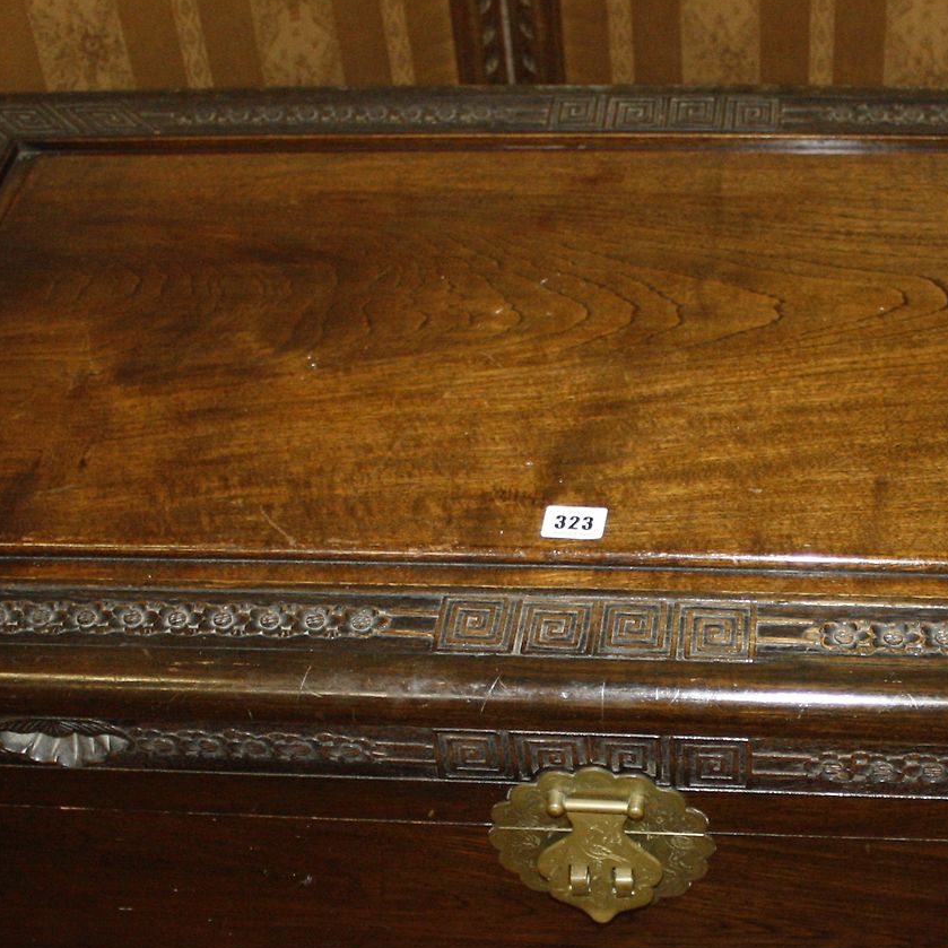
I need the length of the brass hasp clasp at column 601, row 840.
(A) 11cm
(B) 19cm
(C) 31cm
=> (A)
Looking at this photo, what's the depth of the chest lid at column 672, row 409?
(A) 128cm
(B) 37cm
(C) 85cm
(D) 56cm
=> (A)
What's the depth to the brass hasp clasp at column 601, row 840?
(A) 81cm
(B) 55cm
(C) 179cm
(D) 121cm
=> (D)
